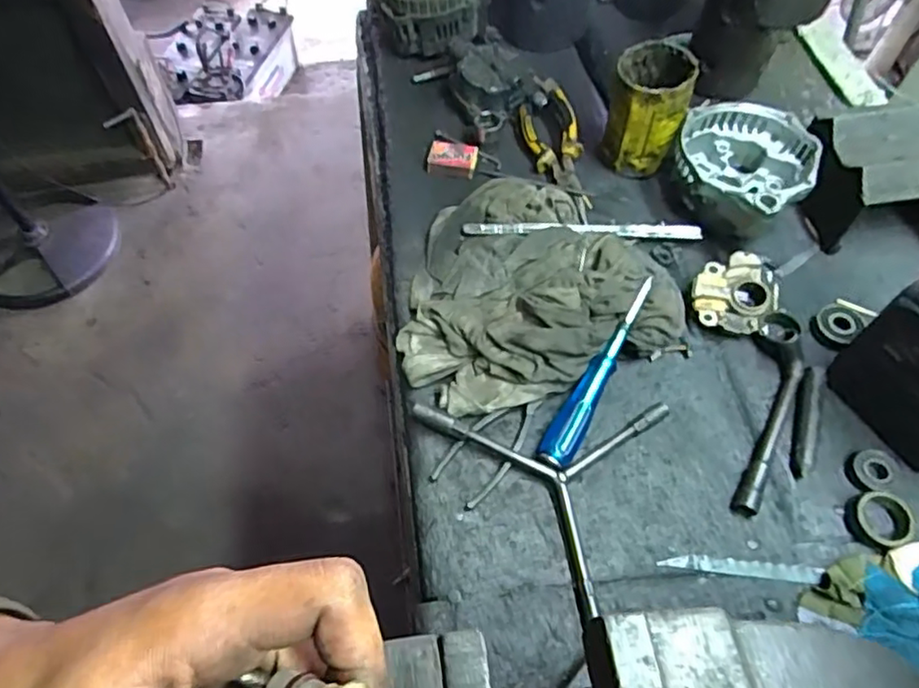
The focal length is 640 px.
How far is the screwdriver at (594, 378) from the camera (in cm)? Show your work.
Edges: (651, 276), (549, 464)
Physical size across the view ≈ 18.6 cm
Apparent size = √((651 − 549)² + (464 − 276)²) = 214 px
Depth = focal length × physical size / apparent size = 640 × 18.6 / 214 = 55.6 cm
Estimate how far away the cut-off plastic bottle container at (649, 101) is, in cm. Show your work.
Edges: (665, 39), (631, 177)
Physical size across the view ≈ 14.7 cm
Apparent size = √((665 − 631)² + (177 − 39)²) = 142 px
Depth = focal length × physical size / apparent size = 640 × 14.7 / 142 = 66.3 cm
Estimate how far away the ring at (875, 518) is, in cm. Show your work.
Edges: (843, 522), (914, 522)
Physical size across the view ≈ 5.4 cm
Apparent size = 914 − 843 = 71 px
Depth = focal length × physical size / apparent size = 640 × 5.4 / 71 = 48.7 cm
